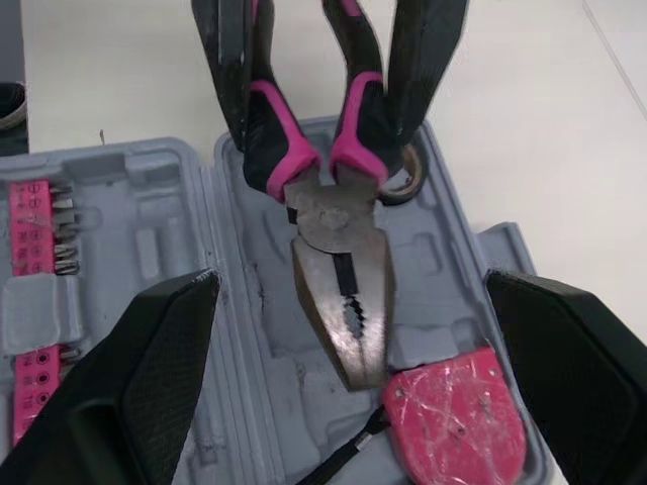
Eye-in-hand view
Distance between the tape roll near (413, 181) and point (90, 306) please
16.9 cm

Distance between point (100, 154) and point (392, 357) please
16.6 cm

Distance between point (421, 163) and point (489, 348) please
10.1 cm

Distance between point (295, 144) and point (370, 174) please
2.3 cm

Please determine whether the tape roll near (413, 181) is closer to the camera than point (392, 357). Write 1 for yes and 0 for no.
0

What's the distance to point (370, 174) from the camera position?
11.6 cm

